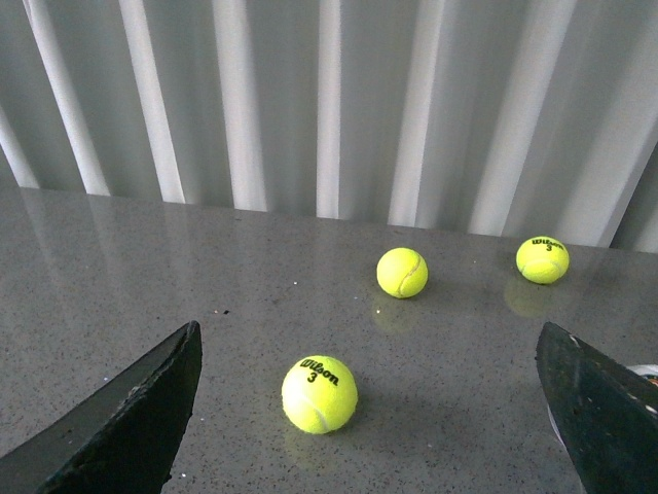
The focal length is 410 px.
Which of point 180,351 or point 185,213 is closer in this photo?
point 180,351

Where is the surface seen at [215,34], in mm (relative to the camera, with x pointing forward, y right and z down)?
(611, -170, -328)

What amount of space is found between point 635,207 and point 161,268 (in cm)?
75.4

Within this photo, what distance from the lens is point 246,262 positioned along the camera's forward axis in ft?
2.00

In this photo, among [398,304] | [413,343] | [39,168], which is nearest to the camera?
[413,343]

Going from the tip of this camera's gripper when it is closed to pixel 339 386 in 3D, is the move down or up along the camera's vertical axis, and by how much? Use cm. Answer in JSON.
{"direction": "down", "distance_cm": 9.3}

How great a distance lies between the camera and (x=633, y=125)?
23.10 inches

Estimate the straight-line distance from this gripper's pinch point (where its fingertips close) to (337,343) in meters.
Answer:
0.38

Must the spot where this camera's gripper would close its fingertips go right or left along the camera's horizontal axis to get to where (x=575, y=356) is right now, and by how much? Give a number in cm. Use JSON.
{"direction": "right", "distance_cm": 4.3}

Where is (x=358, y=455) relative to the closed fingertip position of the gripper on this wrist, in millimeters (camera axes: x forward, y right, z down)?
(256, 17, 155)

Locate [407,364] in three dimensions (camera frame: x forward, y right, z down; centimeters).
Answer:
(45.3, 8.7, 12.3)

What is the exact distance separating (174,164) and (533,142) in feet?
1.97

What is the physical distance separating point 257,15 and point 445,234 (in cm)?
45.6

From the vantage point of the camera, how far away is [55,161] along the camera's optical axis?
79.7 centimetres

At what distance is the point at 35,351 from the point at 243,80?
45.9cm

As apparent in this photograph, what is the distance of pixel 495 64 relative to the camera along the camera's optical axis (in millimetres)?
583

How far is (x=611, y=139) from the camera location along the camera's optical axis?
23.98 inches

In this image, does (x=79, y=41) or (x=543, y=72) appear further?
(x=79, y=41)

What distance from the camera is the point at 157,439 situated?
3.10 inches

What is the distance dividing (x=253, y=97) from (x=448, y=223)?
394 mm

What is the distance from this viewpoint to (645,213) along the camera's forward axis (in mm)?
668

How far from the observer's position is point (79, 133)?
28.99 inches

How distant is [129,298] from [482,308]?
1.522ft

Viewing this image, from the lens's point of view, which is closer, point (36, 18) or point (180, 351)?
point (180, 351)

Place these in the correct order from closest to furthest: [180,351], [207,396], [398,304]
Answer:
1. [180,351]
2. [207,396]
3. [398,304]

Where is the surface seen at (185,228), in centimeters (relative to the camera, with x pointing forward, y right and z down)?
(69.2, -24.2, -4.1)

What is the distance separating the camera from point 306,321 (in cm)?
50.5
